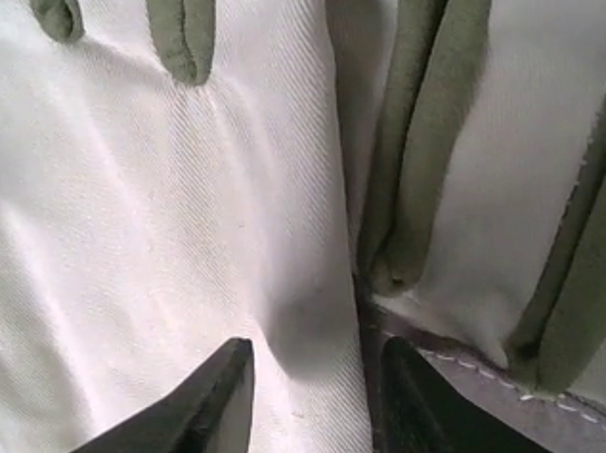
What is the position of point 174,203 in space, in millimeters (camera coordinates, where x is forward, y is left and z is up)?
(159, 27, 5)

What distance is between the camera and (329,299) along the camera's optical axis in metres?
0.141

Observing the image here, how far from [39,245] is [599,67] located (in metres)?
0.140

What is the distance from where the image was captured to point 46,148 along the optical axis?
17.6cm

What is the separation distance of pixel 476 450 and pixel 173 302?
100 millimetres

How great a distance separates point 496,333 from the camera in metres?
0.142

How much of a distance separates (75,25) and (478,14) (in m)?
0.083

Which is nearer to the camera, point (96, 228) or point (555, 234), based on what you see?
point (555, 234)

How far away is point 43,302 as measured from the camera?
200 millimetres

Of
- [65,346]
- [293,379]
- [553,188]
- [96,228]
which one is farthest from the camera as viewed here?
[65,346]

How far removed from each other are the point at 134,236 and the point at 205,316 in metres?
0.024

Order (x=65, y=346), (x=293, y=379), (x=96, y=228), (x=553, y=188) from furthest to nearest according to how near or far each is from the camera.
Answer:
(x=65, y=346) → (x=96, y=228) → (x=293, y=379) → (x=553, y=188)

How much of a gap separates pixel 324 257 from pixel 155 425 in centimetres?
5.2

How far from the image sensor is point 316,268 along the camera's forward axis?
139 millimetres

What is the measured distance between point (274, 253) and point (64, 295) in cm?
7.7

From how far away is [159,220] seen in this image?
16.4 cm

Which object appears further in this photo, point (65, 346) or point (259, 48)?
point (65, 346)

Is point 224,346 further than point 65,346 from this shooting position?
No

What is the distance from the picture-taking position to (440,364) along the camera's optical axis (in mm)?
164

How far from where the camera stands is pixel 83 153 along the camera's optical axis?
170mm

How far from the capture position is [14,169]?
186 millimetres

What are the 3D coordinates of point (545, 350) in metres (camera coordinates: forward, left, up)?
(0.137, -0.045, -0.023)

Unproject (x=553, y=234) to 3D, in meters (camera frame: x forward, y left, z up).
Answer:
(0.128, -0.043, -0.001)
